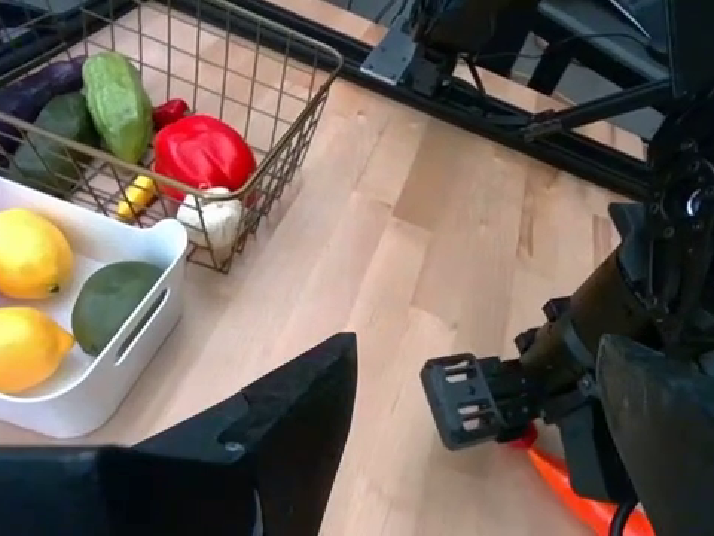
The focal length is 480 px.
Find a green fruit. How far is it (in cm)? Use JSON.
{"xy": [119, 285], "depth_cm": 31.2}
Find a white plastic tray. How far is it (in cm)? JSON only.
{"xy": [63, 408], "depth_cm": 25.5}
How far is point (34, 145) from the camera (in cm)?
37.9
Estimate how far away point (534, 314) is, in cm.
47.9
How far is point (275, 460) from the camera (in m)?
0.069
